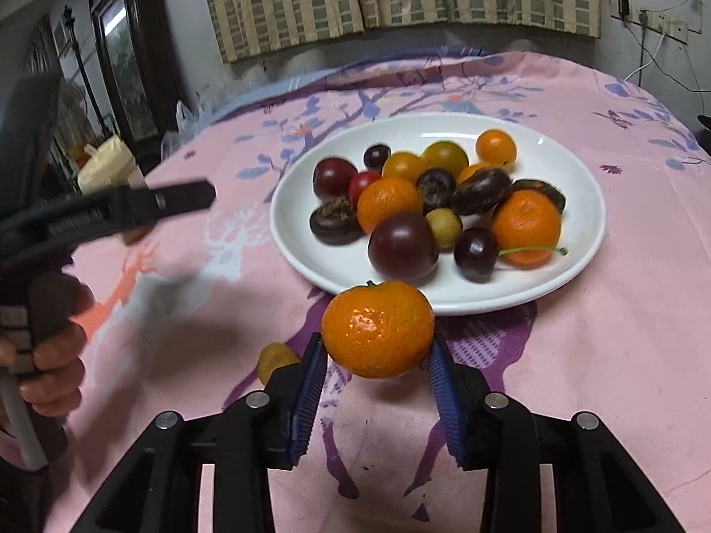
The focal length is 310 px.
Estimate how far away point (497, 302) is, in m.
0.138
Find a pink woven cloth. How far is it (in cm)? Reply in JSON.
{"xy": [168, 352], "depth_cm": 18.6}
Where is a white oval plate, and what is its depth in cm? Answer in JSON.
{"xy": [581, 212], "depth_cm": 19.4}
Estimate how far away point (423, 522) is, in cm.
10.2
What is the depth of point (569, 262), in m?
0.155
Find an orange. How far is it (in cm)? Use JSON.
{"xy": [377, 329], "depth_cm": 10.8}
